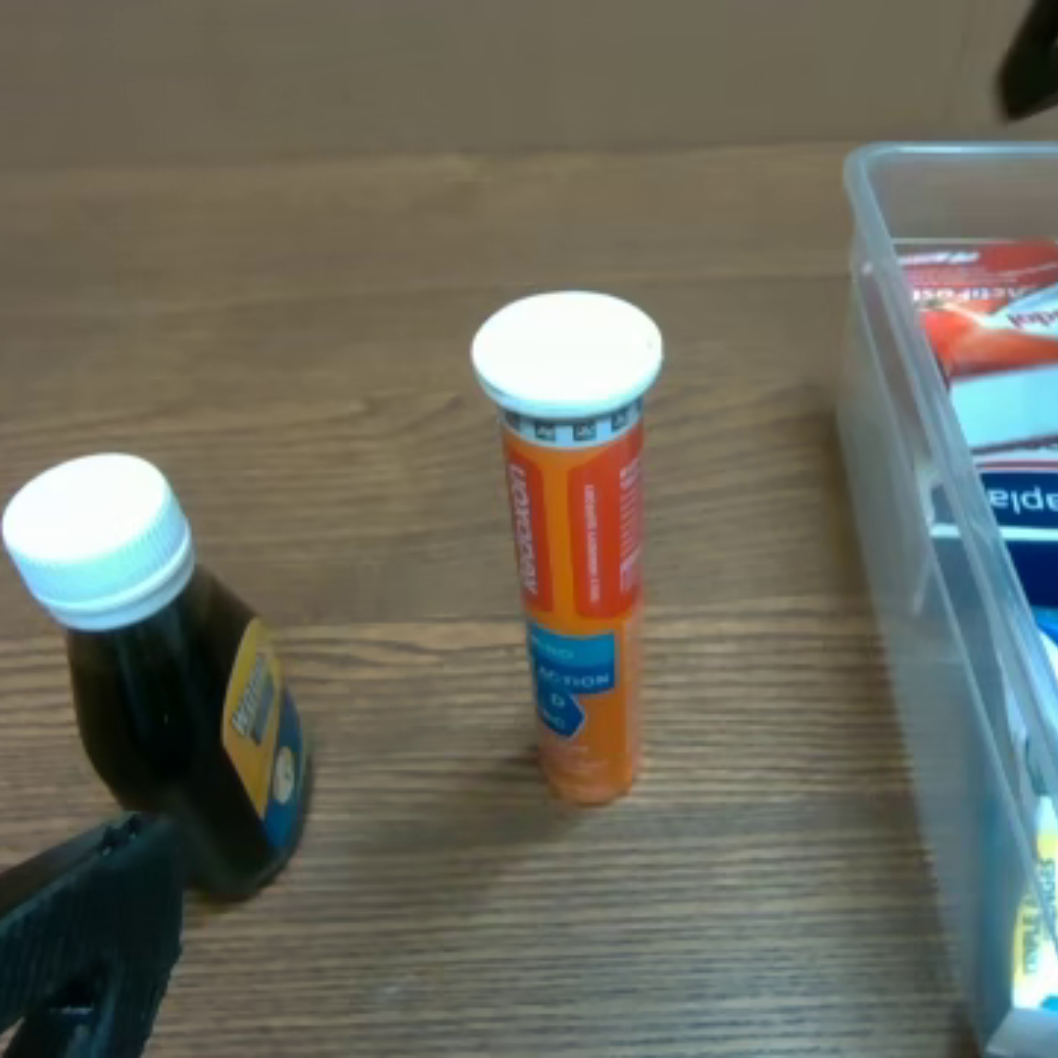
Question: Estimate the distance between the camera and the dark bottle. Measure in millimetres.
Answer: 191 millimetres

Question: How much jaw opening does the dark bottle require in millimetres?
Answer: 43 millimetres

